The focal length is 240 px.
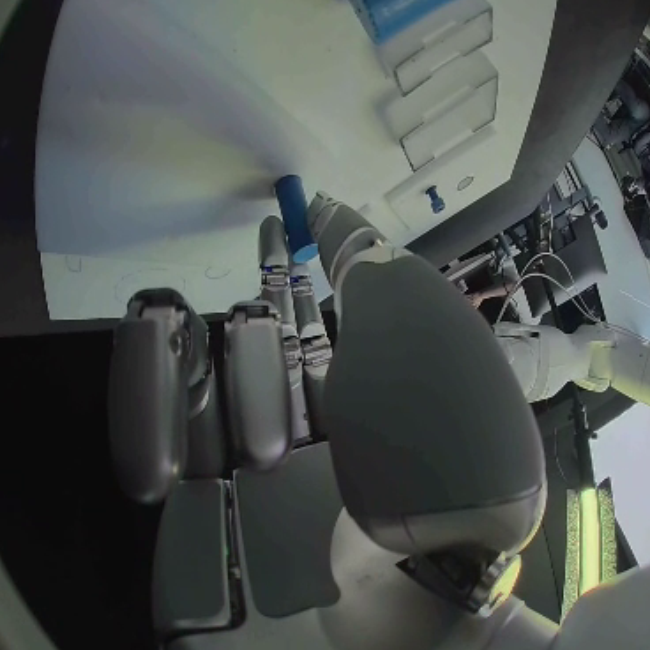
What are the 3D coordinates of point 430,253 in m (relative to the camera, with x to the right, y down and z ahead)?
(0.220, -0.119, 0.456)

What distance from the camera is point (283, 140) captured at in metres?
0.111

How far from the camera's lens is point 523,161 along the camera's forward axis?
21.6cm

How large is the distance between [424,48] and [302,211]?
90mm

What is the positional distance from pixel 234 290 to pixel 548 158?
47.8cm

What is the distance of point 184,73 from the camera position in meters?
0.062

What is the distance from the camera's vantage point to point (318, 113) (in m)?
0.104

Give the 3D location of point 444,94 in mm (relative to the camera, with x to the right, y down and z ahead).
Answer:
(61, -98, 91)

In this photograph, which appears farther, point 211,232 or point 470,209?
point 470,209

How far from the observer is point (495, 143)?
0.534 feet

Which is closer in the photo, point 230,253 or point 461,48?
point 461,48

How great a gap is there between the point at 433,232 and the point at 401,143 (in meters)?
0.265

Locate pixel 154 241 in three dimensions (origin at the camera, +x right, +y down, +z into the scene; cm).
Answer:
(-10.8, -3.9, 12.5)

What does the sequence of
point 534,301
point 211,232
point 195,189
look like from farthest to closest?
point 534,301, point 211,232, point 195,189

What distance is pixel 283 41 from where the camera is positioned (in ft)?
0.217

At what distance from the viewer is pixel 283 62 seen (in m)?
0.074

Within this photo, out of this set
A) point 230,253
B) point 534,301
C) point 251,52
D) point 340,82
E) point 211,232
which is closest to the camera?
point 251,52

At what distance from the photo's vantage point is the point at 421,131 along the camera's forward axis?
11.0cm

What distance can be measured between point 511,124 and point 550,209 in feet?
4.755

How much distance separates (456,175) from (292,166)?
0.165 m

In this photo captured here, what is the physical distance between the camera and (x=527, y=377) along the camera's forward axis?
28.0 cm

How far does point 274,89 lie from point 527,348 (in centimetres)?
41.3

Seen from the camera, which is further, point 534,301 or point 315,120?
point 534,301
